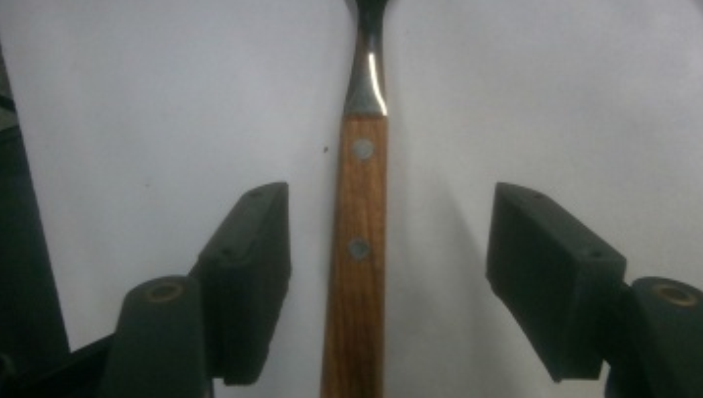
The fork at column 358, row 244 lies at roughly 11 centimetres from the camera.
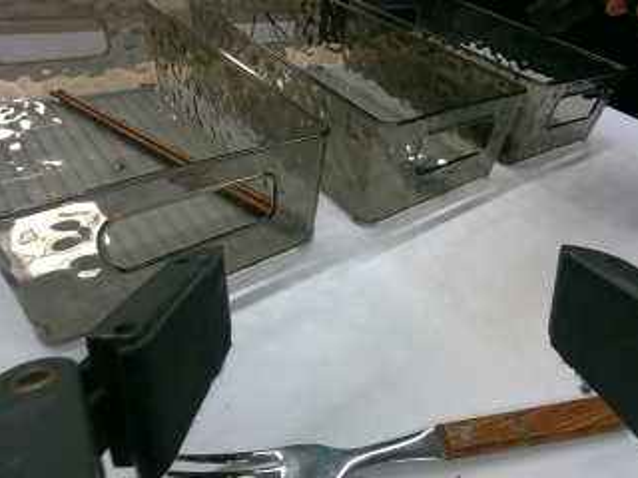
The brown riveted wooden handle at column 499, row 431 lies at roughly 18 centimetres from the camera.
